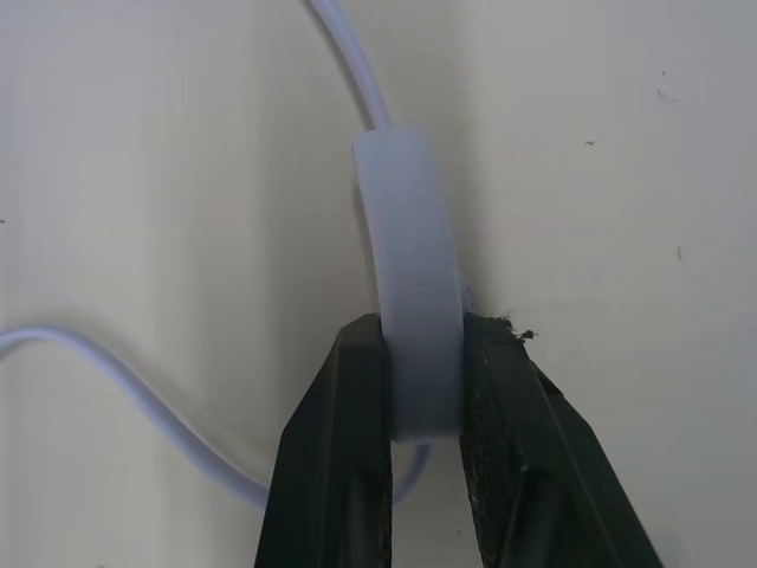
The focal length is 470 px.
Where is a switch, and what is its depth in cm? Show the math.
Pixel: (411, 320)
Endpoints: (394, 128), (436, 437)
Size in pixels = √((436 - 394)² + (437 - 128)²) = 312 px
Actual size ≈ 5.6 cm
Depth = focal length × actual size / size in pixels = 470 × 5.6 / 312 = 8.4 cm
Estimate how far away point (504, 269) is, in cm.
10.1
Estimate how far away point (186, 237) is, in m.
0.115
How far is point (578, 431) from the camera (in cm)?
6.6
